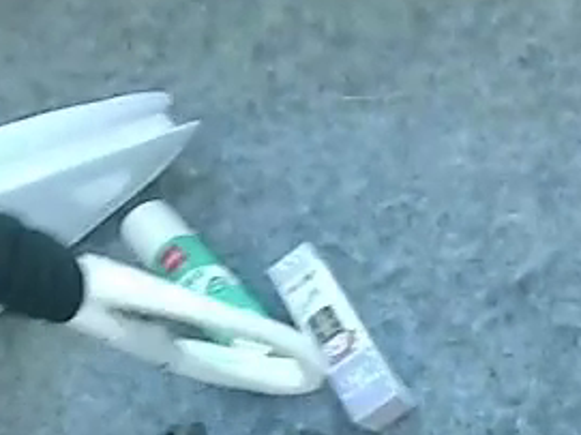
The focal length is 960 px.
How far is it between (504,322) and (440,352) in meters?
0.021

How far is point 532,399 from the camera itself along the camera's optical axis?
0.260m

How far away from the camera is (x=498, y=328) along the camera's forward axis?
0.274 meters

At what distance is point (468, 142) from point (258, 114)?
83mm

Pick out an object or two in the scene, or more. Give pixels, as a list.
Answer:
- white loop strap (206,352)

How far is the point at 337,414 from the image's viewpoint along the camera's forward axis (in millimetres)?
288

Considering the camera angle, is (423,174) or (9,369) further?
(9,369)

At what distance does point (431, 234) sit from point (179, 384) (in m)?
0.099

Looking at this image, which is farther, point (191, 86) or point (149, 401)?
point (191, 86)

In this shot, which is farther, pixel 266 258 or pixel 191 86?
pixel 191 86

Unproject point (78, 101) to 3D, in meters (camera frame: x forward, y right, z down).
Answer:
(0.399, -0.087, -0.047)

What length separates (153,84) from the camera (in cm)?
38.1

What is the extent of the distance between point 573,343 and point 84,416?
17.0 centimetres

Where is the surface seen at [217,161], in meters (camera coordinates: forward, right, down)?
(0.351, -0.026, -0.020)

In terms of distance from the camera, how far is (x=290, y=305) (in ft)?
0.966

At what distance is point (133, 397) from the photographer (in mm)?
328

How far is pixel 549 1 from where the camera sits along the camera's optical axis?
30.8 cm

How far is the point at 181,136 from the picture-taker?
0.338m
